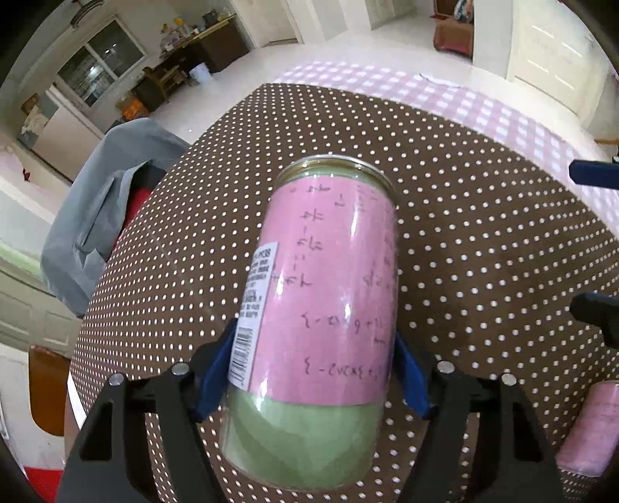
Estimate the true distance between the brown dotted tablecloth at <483, 252> and the cup at <329, 309>. Answer in a sentence.
Answer:
The Euclidean distance from the brown dotted tablecloth at <483, 252> to the cup at <329, 309> measures 12.5 centimetres.
depth of the cup at <329, 309>
Answer in a sentence.
Answer:
The cup at <329, 309> appears at a camera distance of 7.5 centimetres.
how far away is the surface at <170, 218> from the surface at <363, 346>
Answer in a sentence.
Answer:
Measured in 3D, the distance from the surface at <363, 346> to the surface at <170, 218> is 24.9 centimetres.
I need to know which is nearer the camera, the brown dotted tablecloth at <483, 252> or the surface at <170, 218>. Answer in a sentence.
Answer:
Of the surface at <170, 218> and the brown dotted tablecloth at <483, 252>, the one nearer the lens is the brown dotted tablecloth at <483, 252>.
How far does the surface at <255, 121> lie from the point of view of this shot? Tell me briefly.
Answer:
The scene depth at the surface at <255, 121> is 25.2 centimetres.
